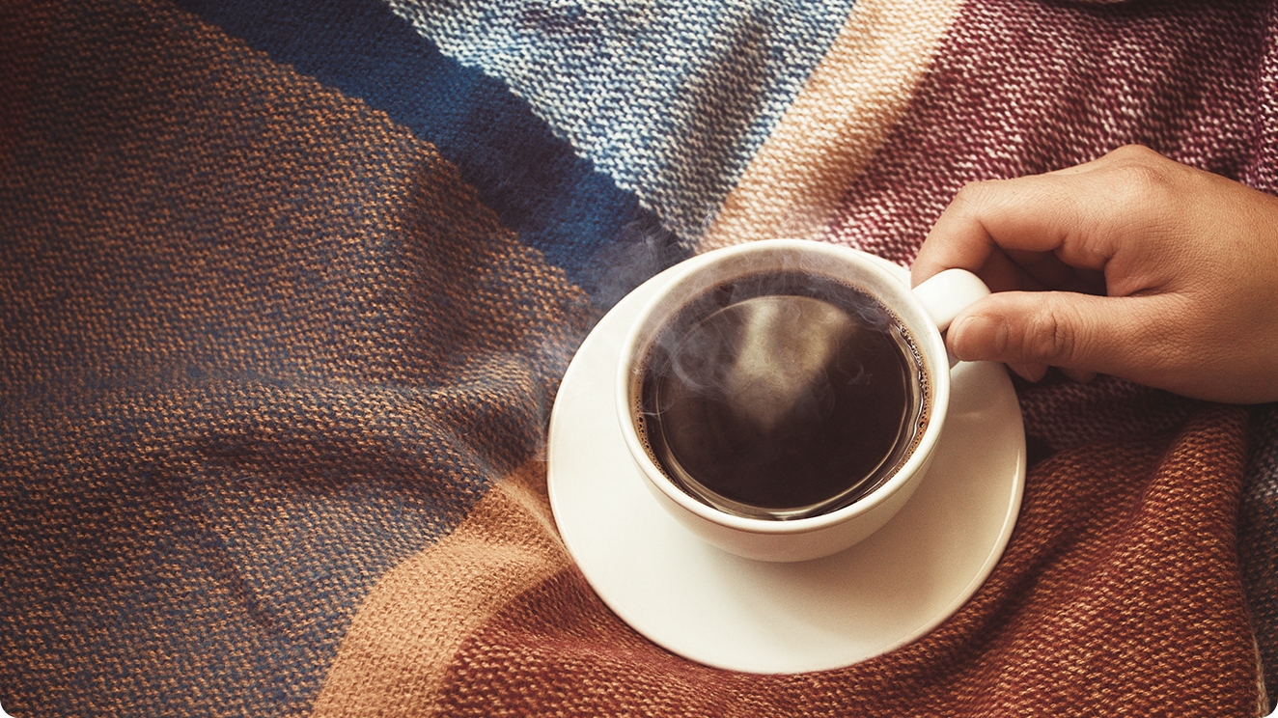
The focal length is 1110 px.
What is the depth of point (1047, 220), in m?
0.350
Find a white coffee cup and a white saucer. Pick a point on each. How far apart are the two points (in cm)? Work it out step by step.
White coffee cup: at (841, 269), depth ~ 33.7 cm
White saucer: at (762, 592), depth ~ 32.8 cm
Offset across the image ~ 9.9 cm
Depth offset = 33.7 - 32.8 = 0.9 cm
Distance = sqrt(offset across the image**2 + depth offset**2) = sqrt(9.9**2 + 0.9**2) = 9.9 cm
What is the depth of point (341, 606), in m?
0.318
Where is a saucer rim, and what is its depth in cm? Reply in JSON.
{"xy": [746, 667], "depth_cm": 32.1}
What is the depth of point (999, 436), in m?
0.336
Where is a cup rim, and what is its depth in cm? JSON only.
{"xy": [819, 249], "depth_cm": 33.0}
